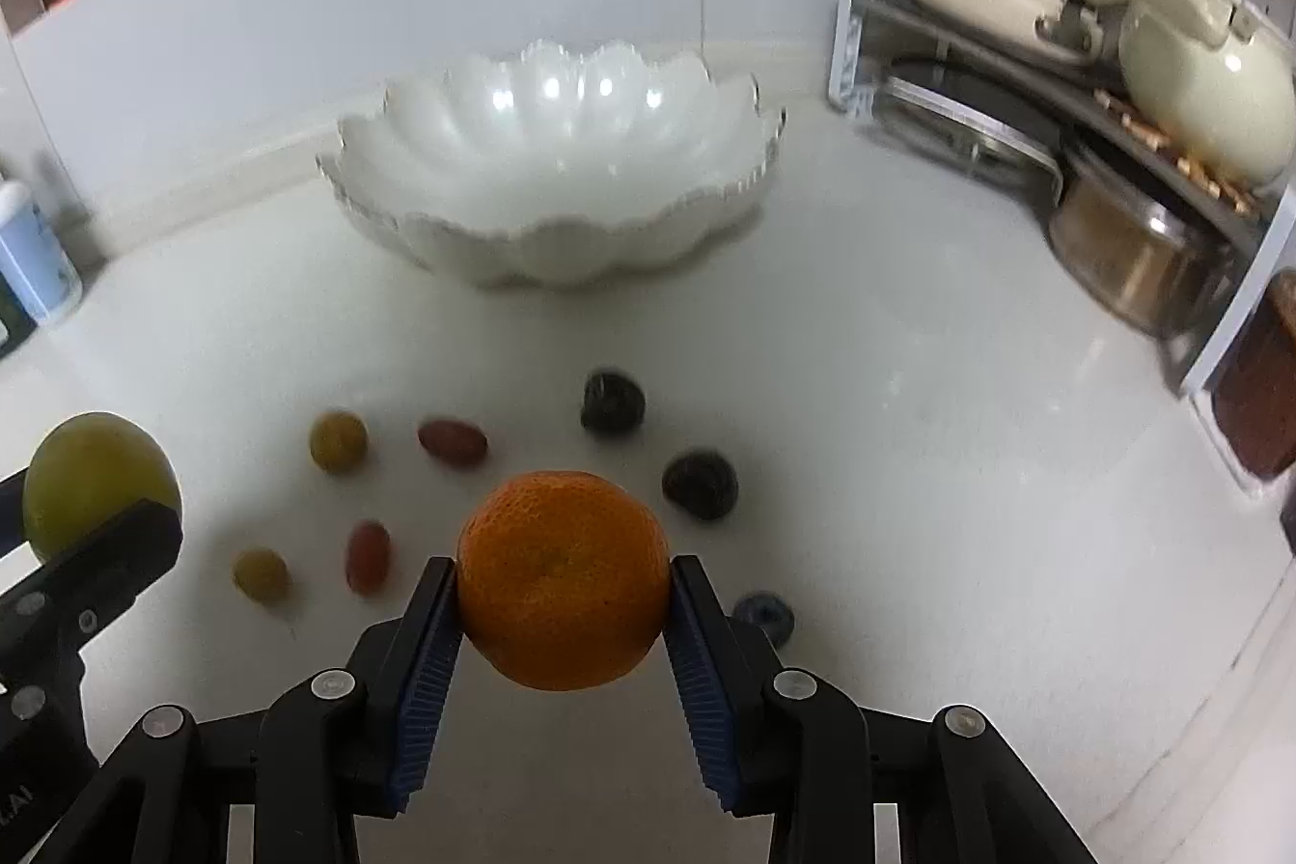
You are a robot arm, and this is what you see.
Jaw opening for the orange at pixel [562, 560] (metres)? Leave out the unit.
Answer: 0.039
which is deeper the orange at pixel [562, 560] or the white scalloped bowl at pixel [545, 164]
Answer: white scalloped bowl
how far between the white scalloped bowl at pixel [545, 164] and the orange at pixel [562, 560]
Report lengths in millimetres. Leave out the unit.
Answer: 366
